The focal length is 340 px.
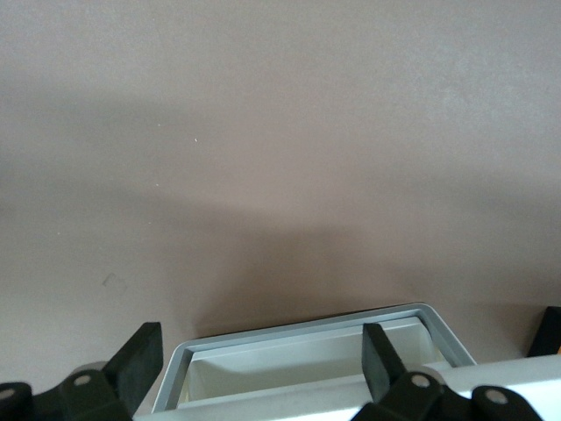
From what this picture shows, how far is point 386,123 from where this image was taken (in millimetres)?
311

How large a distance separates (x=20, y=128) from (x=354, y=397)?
1.175 feet

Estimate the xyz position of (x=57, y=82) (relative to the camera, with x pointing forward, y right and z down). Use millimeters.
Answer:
(299, -200, -117)

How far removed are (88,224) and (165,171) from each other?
0.102 m

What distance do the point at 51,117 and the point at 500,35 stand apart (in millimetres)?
403

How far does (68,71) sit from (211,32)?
0.131 m

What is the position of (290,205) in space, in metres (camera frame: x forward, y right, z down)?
(0.337, 0.007, -0.009)

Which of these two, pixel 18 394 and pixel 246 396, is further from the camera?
pixel 246 396

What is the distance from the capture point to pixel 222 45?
0.289 m

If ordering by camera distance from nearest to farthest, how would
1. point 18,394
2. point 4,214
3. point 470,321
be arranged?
point 18,394 → point 4,214 → point 470,321

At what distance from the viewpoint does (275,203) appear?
13.25 inches

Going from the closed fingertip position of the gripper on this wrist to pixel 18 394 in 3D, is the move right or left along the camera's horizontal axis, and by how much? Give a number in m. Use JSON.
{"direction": "left", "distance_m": 0.064}

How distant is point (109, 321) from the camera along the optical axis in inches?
15.11

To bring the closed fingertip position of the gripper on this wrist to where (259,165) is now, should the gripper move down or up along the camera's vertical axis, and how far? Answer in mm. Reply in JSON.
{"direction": "up", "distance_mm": 109}

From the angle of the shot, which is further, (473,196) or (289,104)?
(473,196)

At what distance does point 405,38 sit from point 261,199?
191 mm

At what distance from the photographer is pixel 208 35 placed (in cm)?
28.6

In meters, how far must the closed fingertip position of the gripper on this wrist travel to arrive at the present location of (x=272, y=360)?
0.229

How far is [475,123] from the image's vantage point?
1.018 feet

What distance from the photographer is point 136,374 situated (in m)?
0.124

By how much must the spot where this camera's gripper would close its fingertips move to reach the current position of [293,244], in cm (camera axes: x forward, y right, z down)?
(18.7, 2.1, -3.1)

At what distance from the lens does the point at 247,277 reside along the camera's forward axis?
14.36 inches

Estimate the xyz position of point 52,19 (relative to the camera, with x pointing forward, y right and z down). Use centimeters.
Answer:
(28.3, -19.4, -16.3)

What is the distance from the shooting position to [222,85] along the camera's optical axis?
0.984 feet

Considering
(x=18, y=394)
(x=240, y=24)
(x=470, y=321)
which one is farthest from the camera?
(x=470, y=321)

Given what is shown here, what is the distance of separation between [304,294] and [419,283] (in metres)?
0.125

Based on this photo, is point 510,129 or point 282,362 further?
point 282,362
